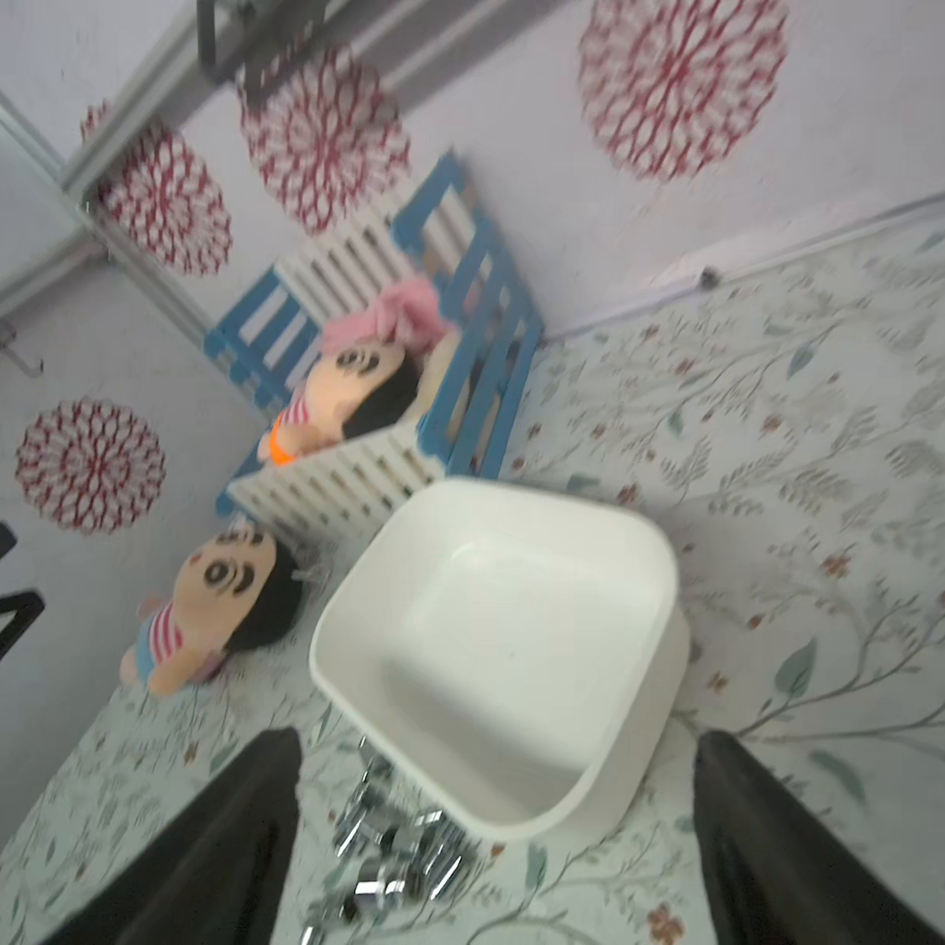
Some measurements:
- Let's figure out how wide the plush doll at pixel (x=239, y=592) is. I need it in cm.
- 8.3 centimeters
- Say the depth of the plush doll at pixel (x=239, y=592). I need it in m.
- 0.473 meters
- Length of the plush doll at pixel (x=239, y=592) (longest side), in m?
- 0.183 meters
